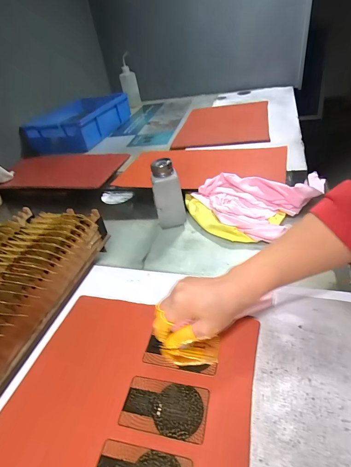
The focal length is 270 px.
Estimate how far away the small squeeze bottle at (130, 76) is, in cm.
134.0
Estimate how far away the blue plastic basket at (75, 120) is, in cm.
105.0
